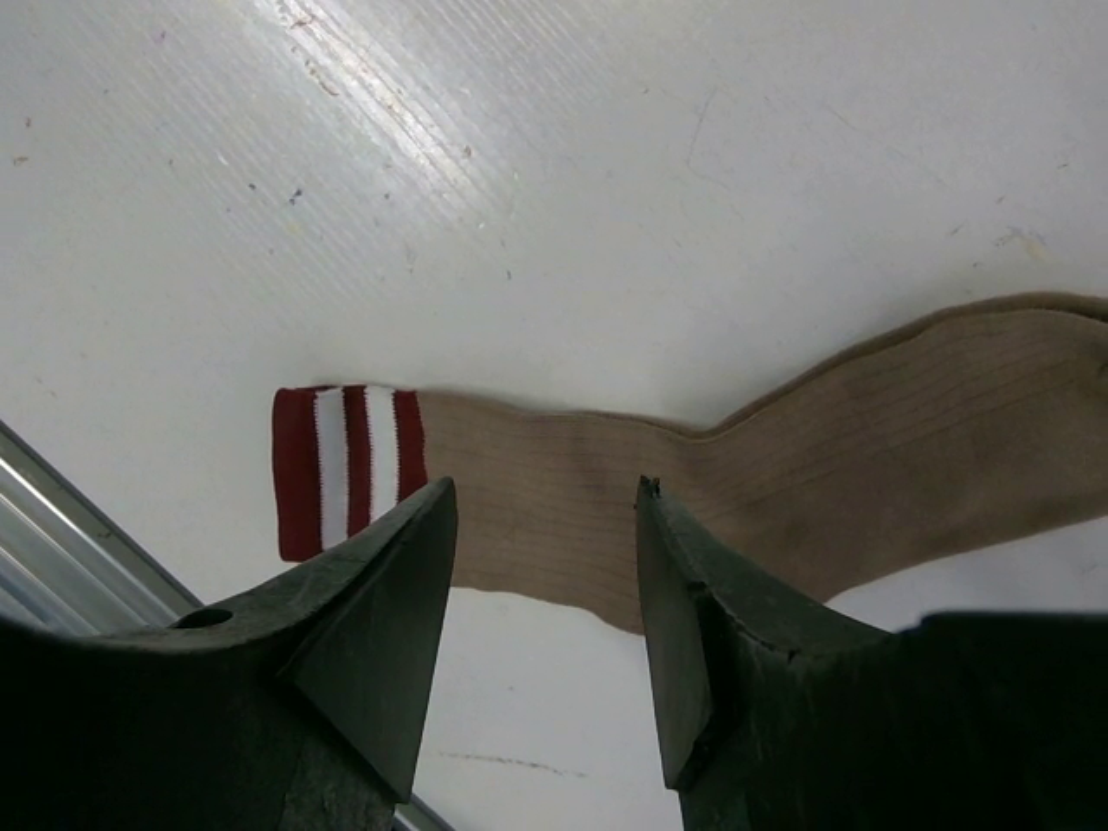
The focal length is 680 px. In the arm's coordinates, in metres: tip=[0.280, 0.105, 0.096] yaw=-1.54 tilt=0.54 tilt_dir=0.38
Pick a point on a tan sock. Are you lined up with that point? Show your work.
Tan sock: at (953, 433)
Where the gripper would land: (606, 373)
Error right in the picture ~ 0.109 m
Error up in the picture ~ -0.010 m
Picture right, in the arm's axes = (cos(yaw), sin(yaw)) = (cos(-1.54), sin(-1.54)) = (0.031, -1.000)
Picture up, in the arm's axes = (-sin(yaw), cos(yaw)) = (1.000, 0.031)
Move = error right * picture right + error up * picture up = 0.109 * (0.031, -1.000) + (-0.010) * (1.000, 0.031) = (-0.007, -0.109) m
New position = tip + move = (0.280, 0.105) + (-0.007, -0.109) = (0.273, -0.004) m
Length of the move = sqrt((-0.007)**2 + (-0.109)**2) = 0.109 m
Lined up (within 0.02 m)? 0.109 >= 0.02, so no
